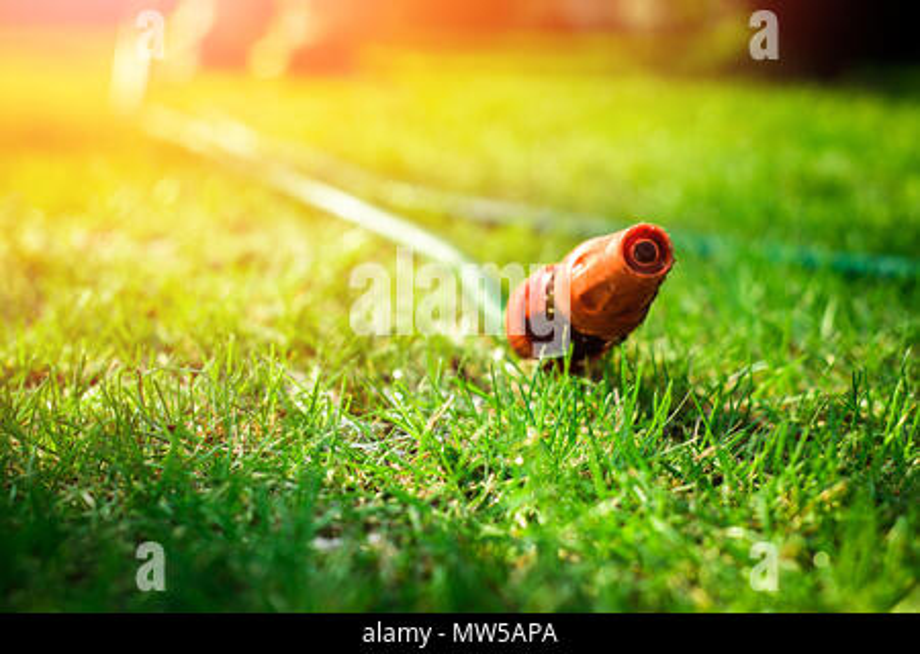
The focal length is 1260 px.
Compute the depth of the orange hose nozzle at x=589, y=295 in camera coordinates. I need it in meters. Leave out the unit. 0.60
